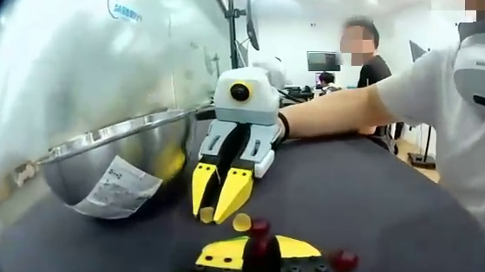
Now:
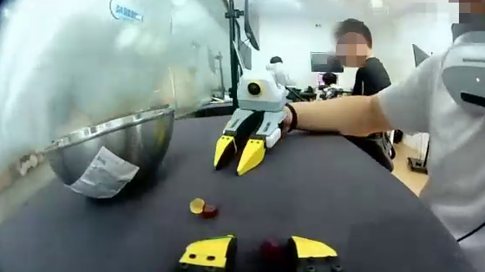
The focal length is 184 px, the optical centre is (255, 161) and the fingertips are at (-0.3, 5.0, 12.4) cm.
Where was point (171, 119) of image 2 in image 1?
[189, 121]
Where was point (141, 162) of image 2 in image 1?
[164, 173]
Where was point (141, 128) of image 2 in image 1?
[162, 132]
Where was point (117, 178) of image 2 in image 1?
[135, 195]
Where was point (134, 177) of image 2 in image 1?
[156, 192]
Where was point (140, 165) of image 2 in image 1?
[163, 177]
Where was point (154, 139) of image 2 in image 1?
[178, 145]
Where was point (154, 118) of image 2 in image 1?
[175, 119]
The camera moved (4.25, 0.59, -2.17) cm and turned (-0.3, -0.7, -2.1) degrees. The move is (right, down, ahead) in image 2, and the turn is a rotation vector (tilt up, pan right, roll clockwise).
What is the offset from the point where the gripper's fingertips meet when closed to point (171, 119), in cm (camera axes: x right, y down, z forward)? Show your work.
Match in image 1: (189, 121)
Lens distortion: too large to triangulate
Estimated depth ≈ 20.6 cm
Right of the camera ≈ -10.4 cm
Down from the camera ≈ -5.2 cm
From the fingertips = (right, down, depth) − fingertips = (-10.4, -5.2, 20.6) − (-0.3, 5.0, 12.4) = (-10.1, -10.2, 8.2) cm
Would closing now pinch that exact spot? no
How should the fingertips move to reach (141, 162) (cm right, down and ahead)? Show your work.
Match in image 1: (164, 173)
Lens distortion: too large to triangulate
Estimated depth ≈ 16.7 cm
Right of the camera ≈ -12.0 cm
Down from the camera ≈ 0.1 cm
From the fingertips = (right, down, depth) − fingertips = (-12.0, 0.1, 16.7) − (-0.3, 5.0, 12.4) = (-11.7, -4.9, 4.3) cm
Would closing now pinch that exact spot? no
